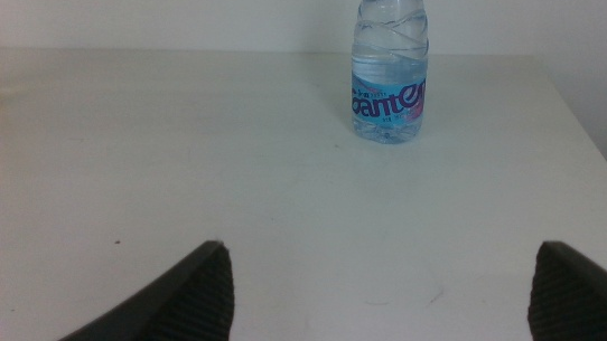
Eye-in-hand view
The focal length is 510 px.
Could you estimate how far the bottle at <389, 51> is from the camera? Reply in plain English. Answer: About 0.412 meters.
Are you pointing at the bottle at <389, 51> closely enough that the miss is under 0.04 meters? Return a boolean. Answer: true
